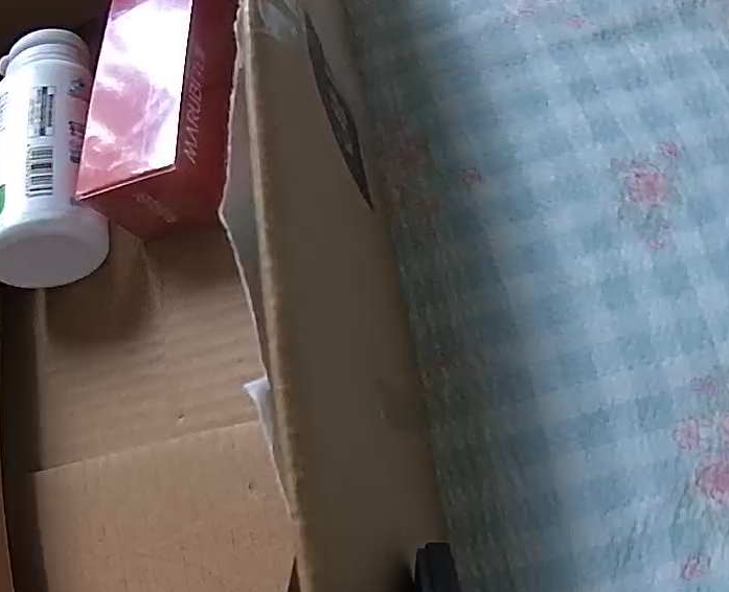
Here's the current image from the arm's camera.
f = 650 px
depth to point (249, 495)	20.5 centimeters
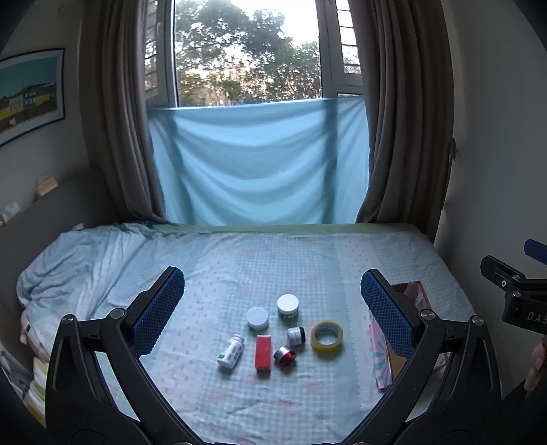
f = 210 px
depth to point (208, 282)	75.8 centimeters
